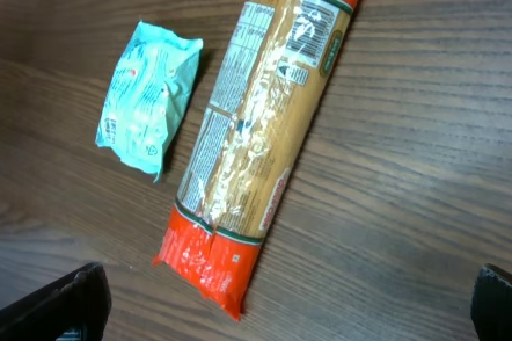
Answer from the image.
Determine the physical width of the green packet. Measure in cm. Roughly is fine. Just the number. 7
